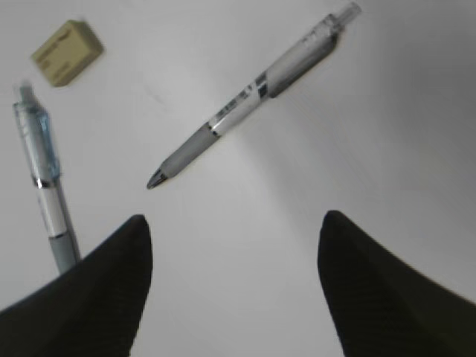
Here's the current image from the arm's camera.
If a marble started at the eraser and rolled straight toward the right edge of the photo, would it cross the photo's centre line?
Yes.
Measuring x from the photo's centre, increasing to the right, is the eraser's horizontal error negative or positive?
Negative.
